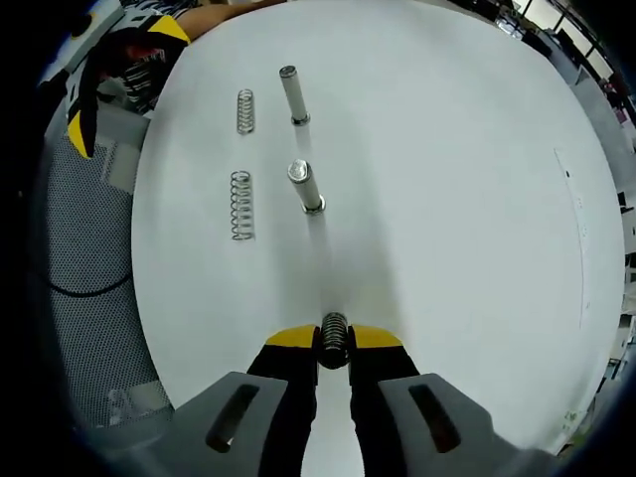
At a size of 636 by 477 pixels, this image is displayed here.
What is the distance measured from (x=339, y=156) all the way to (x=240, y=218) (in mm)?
90

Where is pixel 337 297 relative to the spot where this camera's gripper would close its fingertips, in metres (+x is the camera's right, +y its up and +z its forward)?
(0.004, 0.021, 0.014)

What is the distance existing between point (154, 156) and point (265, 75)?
16.2 centimetres

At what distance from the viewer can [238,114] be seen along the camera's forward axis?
0.561 feet

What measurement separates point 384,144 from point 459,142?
3.08 inches

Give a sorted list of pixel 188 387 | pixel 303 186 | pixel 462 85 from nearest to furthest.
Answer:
pixel 303 186 → pixel 188 387 → pixel 462 85

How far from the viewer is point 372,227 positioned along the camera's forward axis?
0.476ft

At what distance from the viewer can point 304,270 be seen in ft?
0.471

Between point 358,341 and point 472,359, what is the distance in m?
0.126

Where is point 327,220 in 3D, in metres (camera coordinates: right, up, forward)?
(0.002, 0.012, 0.148)

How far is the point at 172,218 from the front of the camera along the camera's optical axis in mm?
159

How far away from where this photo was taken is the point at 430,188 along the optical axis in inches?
5.79

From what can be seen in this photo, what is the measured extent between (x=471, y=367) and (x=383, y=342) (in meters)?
0.123

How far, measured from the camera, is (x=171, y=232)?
0.157 meters

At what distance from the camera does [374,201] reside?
148 millimetres

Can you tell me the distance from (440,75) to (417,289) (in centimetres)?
24.8

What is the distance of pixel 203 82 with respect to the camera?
0.189m

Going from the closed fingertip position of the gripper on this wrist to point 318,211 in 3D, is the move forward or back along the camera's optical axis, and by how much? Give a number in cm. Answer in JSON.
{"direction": "forward", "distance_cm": 2.3}

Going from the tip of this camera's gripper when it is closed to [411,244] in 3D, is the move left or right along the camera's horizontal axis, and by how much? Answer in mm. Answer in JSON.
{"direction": "right", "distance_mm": 58}

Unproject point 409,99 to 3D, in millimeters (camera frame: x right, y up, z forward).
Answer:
(83, 135, 162)

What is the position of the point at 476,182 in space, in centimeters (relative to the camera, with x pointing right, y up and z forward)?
(13.3, 4.8, 14.6)

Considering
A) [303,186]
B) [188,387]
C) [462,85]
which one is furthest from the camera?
[462,85]

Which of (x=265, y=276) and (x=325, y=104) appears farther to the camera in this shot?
(x=325, y=104)

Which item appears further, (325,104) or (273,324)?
(325,104)

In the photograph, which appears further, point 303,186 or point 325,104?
point 325,104

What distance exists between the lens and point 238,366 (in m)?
0.135

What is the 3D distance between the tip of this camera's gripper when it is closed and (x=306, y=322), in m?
0.021
